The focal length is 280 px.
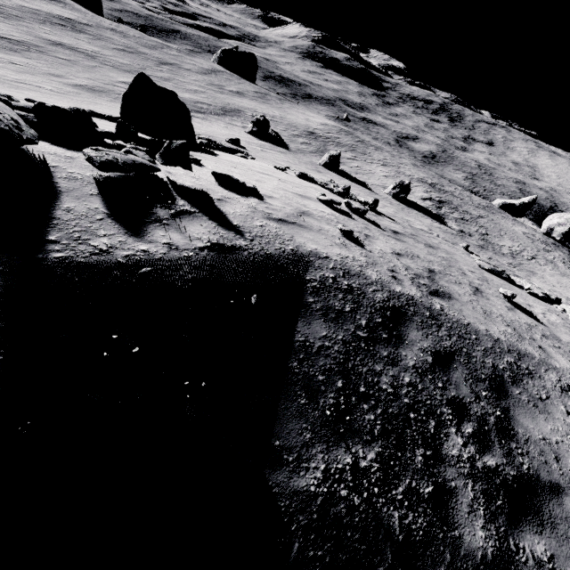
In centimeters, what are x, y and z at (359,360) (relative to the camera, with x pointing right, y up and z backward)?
(109, -111, -419)

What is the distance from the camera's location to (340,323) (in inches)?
178

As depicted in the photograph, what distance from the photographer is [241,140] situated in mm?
32625

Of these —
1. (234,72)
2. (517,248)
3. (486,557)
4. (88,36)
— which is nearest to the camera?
(486,557)

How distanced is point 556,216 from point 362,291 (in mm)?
70779

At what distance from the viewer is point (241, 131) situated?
3744 centimetres

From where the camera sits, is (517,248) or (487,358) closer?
(487,358)

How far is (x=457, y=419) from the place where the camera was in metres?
4.14

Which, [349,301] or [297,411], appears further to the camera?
[349,301]

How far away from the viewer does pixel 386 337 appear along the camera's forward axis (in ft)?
15.5

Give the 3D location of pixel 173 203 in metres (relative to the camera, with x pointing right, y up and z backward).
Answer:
(-1.91, 1.40, -4.88)

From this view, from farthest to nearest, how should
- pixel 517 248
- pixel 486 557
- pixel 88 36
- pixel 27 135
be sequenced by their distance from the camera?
1. pixel 88 36
2. pixel 517 248
3. pixel 27 135
4. pixel 486 557

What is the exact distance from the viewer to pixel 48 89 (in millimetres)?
26344

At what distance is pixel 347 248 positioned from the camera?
6.60m

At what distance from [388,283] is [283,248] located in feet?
7.73

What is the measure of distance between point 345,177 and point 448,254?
73.6ft

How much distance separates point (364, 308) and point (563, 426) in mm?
3880

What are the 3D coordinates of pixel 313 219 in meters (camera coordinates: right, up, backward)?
(0.79, 1.78, -7.76)

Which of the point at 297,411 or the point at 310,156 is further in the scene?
the point at 310,156

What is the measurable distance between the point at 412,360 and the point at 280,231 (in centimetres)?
334

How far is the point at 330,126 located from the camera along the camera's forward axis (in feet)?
198

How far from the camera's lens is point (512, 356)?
19.2ft

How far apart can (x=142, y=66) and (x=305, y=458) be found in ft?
220
